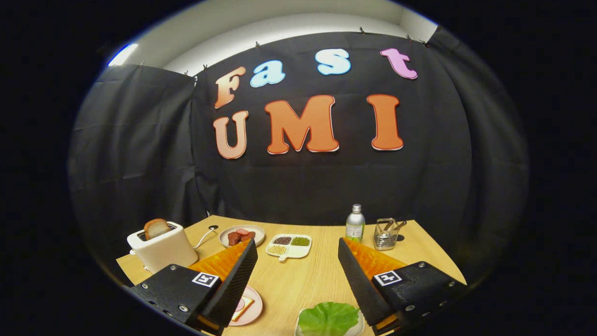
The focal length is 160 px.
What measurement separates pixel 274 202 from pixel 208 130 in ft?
2.528

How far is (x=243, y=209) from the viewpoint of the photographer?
0.969 meters

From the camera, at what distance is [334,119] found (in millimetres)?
725

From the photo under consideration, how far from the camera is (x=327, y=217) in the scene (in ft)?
2.534

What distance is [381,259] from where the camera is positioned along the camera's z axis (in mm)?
89

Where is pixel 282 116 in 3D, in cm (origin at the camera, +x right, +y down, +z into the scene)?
(-8.2, -31.6, 80.8)

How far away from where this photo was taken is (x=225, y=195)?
1031mm

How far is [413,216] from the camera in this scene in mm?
629

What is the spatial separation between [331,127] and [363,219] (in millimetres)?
500

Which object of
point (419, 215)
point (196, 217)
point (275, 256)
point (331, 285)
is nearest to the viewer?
point (331, 285)

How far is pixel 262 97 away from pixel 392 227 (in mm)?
967

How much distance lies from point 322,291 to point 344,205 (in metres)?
0.510

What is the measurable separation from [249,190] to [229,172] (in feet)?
0.649

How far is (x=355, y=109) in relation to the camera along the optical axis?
69.1 centimetres

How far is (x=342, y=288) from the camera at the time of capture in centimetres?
28.0

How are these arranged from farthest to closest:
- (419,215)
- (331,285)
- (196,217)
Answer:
(196,217), (419,215), (331,285)

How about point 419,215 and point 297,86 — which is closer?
point 419,215

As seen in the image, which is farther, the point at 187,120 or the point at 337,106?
the point at 187,120

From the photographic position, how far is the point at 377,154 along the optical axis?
67.7cm

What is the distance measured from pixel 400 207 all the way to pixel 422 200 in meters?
0.132

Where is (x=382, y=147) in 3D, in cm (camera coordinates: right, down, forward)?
(39.2, -11.4, 66.8)

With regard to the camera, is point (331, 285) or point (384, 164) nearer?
point (331, 285)

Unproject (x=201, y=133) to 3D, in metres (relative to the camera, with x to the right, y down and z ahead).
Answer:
(-0.751, -0.318, 1.057)
